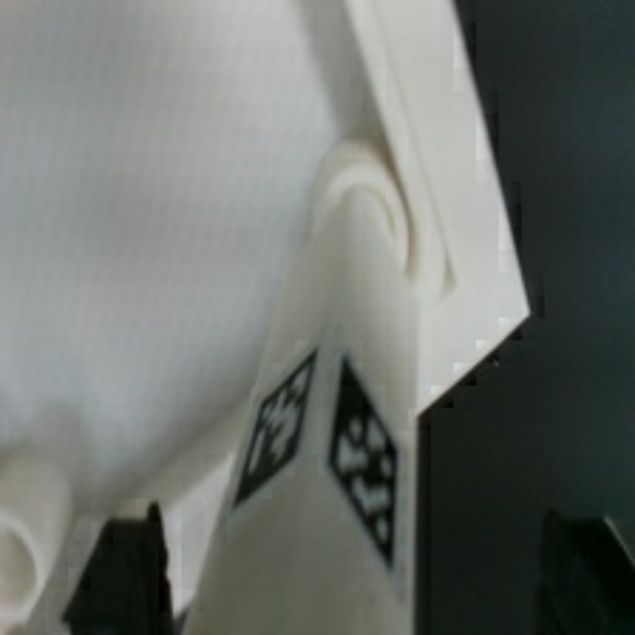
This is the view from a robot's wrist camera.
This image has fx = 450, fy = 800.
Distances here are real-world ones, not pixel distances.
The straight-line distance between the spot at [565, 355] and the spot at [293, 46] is 0.142m.
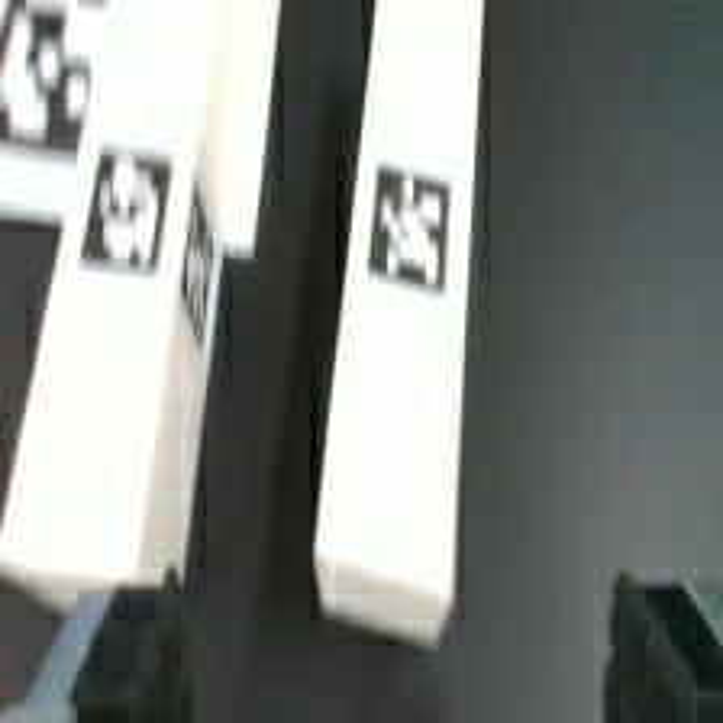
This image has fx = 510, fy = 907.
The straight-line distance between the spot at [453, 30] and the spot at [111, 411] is 0.099m.
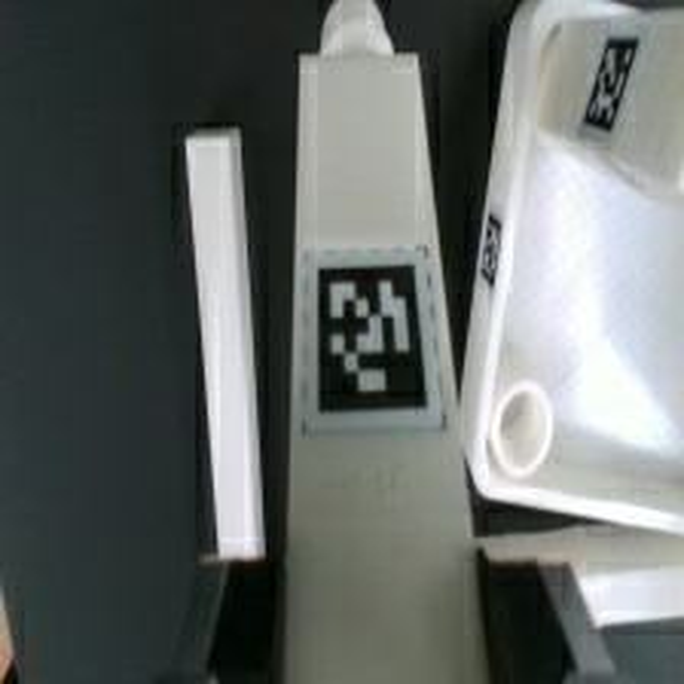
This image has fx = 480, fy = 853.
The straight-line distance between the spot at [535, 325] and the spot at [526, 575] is 0.227m.
